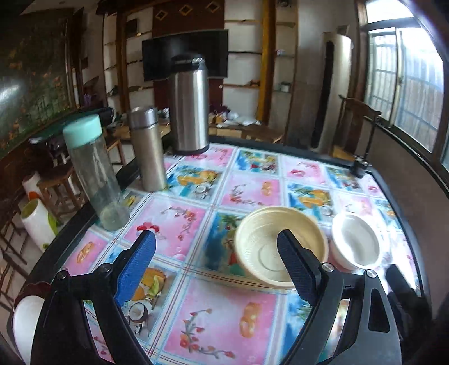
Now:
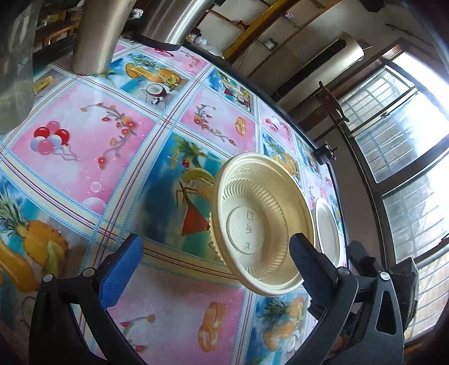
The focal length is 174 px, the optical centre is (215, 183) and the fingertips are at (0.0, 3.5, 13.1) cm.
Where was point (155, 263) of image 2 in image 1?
[212, 280]
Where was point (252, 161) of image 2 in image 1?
[261, 213]
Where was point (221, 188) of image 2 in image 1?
[241, 235]
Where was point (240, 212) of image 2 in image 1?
[269, 246]
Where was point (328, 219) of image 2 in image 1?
[359, 224]
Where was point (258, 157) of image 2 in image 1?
[265, 209]
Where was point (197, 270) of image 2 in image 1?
[239, 283]
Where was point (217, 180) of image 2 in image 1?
[234, 231]
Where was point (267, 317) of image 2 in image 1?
[302, 316]
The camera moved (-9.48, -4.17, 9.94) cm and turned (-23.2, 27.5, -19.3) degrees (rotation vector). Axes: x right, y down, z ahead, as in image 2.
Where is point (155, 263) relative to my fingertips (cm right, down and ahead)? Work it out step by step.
Same point in image 1: (212, 280)
Lens distortion: too large to triangulate
Depth ≈ 12.0 cm
Right of the camera ≈ -4.8 cm
Down from the camera ≈ 6.3 cm
Offset = (right, down, depth) − fingertips = (-4.8, 6.3, 12.0) − (0.0, 3.5, 13.1) = (-4.8, 2.8, -1.1) cm
Between the fingers? no
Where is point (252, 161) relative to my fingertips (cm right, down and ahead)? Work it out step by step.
Same point in image 1: (261, 213)
Lens distortion: small
Without the rotation = (261, 213) rotated by (23.2, -27.5, 19.3) degrees = (176, 141)
Disparity in x = 176 − 252 = -76 px
Pixels from centre = 176 − 215 = -39 px
Depth = (focal length × move right − pixels from centre × move ahead) / disparity = (174 × (-9.48) − (-39) × 9.94) / (-76) = (-1649.52 − (-387.66)) / (-76) = -1261.86 / (-76) = 16.6 cm
Right of the camera = (x − centre x) × depth / focal length = (252 − 215) × 16.6 / 174 = 3.5 cm
Down from the camera = (y − centre y) × depth / focal length = (161 − 183) × 16.6 / 174 = -2.1 cm
Offset = (right, down, depth) − fingertips = (3.5, -2.1, 16.6) − (0.0, 3.5, 13.1) = (3.5, -5.6, 3.5) cm
Between the fingers? no
